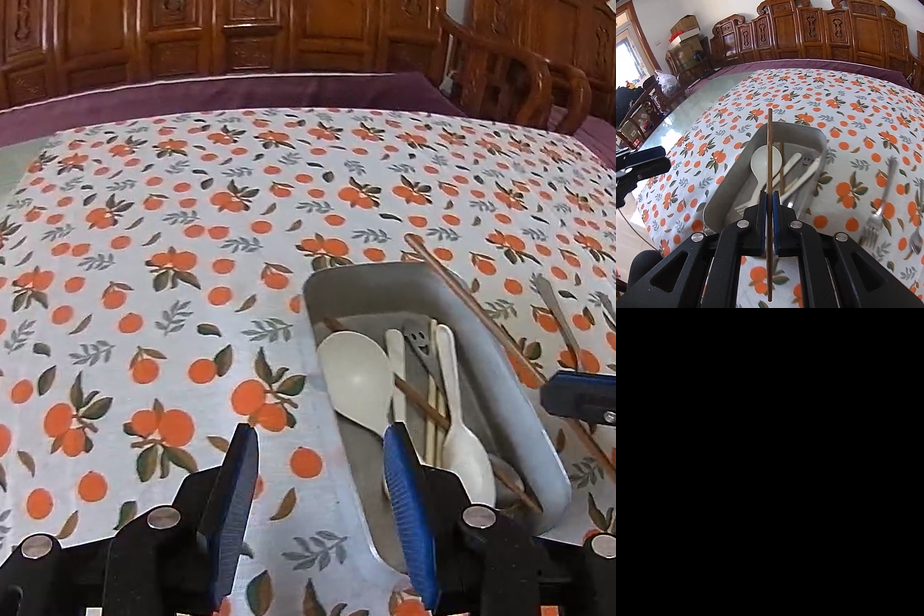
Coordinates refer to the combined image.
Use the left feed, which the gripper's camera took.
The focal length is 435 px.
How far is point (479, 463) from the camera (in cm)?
24.3
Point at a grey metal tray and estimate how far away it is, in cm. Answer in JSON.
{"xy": [514, 406], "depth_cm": 26.0}
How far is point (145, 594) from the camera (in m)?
0.061
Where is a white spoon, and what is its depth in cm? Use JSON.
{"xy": [359, 374], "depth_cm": 28.7}
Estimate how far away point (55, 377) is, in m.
0.282
